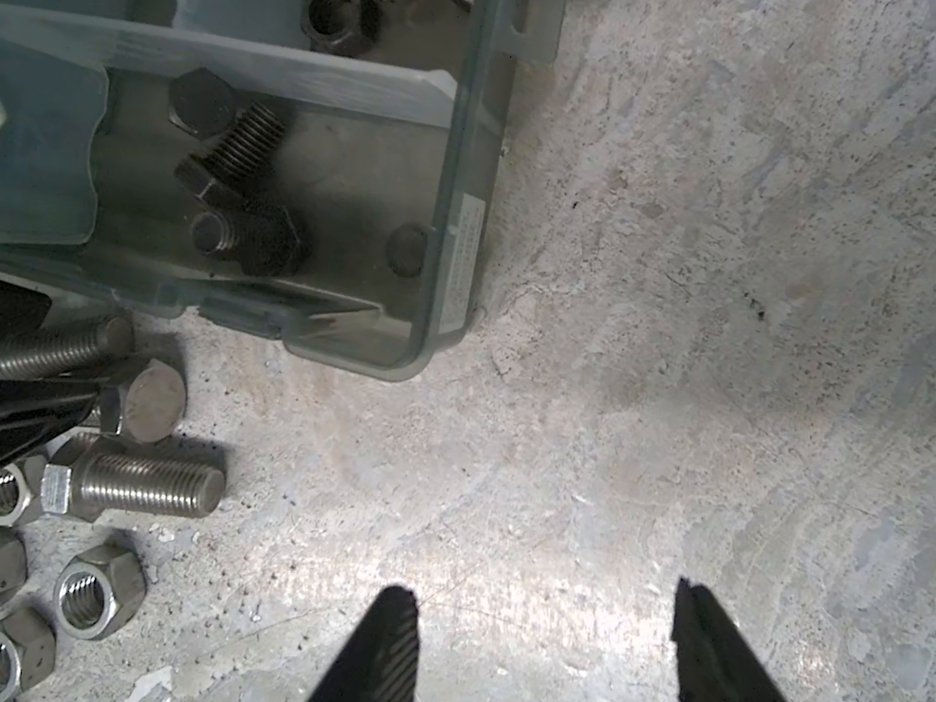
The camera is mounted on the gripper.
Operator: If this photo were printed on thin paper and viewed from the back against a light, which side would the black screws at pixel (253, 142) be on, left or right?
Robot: right
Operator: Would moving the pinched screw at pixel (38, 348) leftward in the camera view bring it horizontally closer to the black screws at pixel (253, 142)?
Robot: no
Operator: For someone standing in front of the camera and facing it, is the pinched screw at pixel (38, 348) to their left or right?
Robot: right
